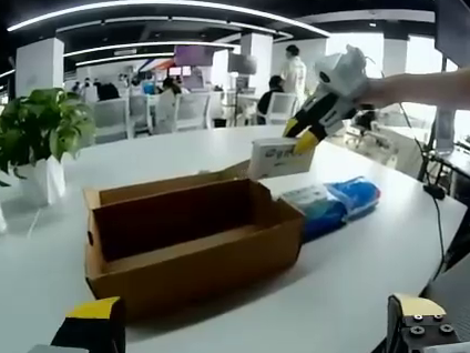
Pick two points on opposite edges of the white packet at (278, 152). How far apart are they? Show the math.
Physical size ≈ 6.5 cm
Endpoints: (277, 137), (282, 175)
Size in pixels = √((282 − 277)² + (175 − 137)²) = 38 px
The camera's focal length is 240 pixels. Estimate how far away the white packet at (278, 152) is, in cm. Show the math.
Distance from the camera = focal length × physical size / size in pixels = 240 × 6.5 / 38 = 41.1 cm
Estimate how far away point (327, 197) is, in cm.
43.4
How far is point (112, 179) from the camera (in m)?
0.60
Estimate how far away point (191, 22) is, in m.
4.58
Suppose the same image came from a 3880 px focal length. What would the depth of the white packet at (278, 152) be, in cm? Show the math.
Distance from the camera = focal length × physical size / size in pixels = 3880 × 6.5 / 38 = 663.7 cm
